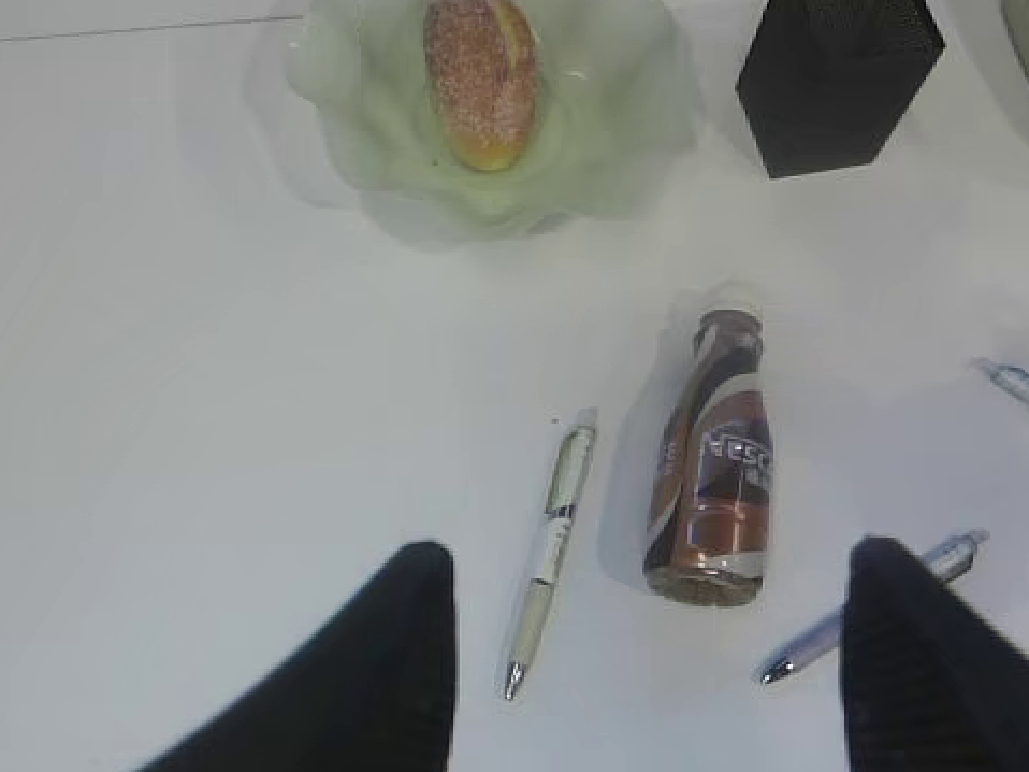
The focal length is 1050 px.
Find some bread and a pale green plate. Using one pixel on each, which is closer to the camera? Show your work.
Bread: at (480, 39), depth ≈ 56.9 cm
Pale green plate: at (617, 93), depth ≈ 62.8 cm
Comparison: 56.9 < 62.8
Closer: bread
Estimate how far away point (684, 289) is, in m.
0.599
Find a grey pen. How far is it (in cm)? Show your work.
Pixel: (574, 456)
Edges: (507, 700), (587, 410)
Apparent size = √((587 - 507)² + (700 - 410)²) = 301 px
Real size ≈ 14.9 cm
Distance from the camera = focal length · real size / apparent size = 1050 · 14.9 / 301 = 52.0 cm
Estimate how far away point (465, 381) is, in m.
0.554
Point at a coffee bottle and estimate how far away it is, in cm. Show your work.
Pixel: (712, 489)
Edges: (663, 439), (769, 451)
Apparent size = √((769 - 663)² + (451 - 439)²) = 107 px
Real size ≈ 5.2 cm
Distance from the camera = focal length · real size / apparent size = 1050 · 5.2 / 107 = 51.0 cm
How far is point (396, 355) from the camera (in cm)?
55.3
